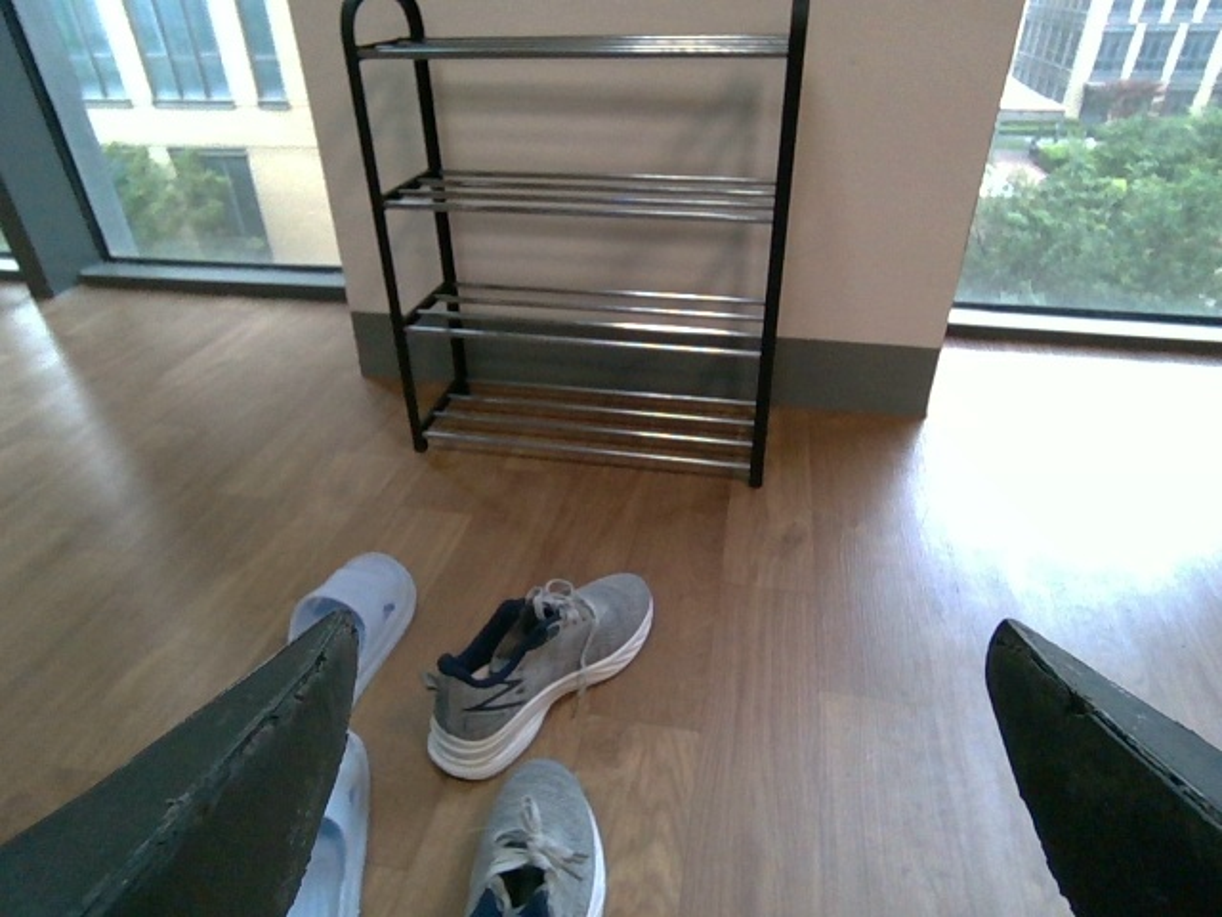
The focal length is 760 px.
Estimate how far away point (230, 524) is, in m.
0.968
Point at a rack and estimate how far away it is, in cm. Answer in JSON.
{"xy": [621, 425], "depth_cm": 115.3}
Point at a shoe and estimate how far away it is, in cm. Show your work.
Location: (554, 640)
Opposite edges: (427, 751), (634, 575)
Span in pixels = sqrt((634 - 427)^2 + (751 - 575)^2) = 272 px
Physical span: about 25.4 cm
Depth = focal length * physical span / span in pixels = 760 * 25.4 / 272 = 71.0 cm
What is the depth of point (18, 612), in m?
0.840
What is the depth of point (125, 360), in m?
1.391
